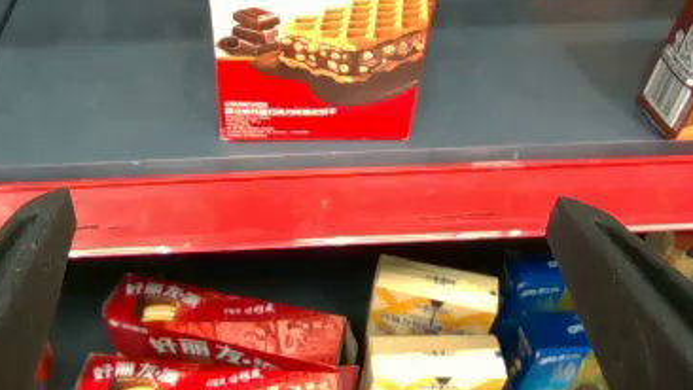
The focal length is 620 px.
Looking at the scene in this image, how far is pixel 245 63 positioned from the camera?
308 millimetres

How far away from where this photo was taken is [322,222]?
354 millimetres

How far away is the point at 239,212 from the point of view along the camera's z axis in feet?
1.13

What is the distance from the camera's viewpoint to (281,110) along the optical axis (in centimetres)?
32.6

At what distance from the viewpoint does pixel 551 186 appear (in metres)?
0.36

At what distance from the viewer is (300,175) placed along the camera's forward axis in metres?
0.34

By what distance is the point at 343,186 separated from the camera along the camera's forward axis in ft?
1.13

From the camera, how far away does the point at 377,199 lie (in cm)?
35.0

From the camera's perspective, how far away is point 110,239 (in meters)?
0.34
